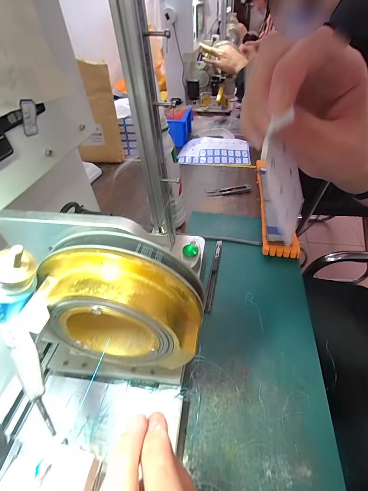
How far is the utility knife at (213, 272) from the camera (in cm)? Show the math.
Edge pixels: (219, 240), (207, 313)
Actual size across the line of sight ≈ 12.0 cm
Apparent size = √((219 - 207)² + (313 - 240)²) = 74 px
Focal length ≈ 260 px
Depth = focal length · actual size / apparent size = 260 · 12.0 / 74 = 42.2 cm
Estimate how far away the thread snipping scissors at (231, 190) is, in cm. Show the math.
Edge pixels: (206, 194), (251, 187)
Actual size across the line of sight ≈ 10.5 cm
Apparent size = √((251 - 206)² + (194 - 187)²) = 46 px
Depth = focal length · actual size / apparent size = 260 · 10.5 / 46 = 59.3 cm
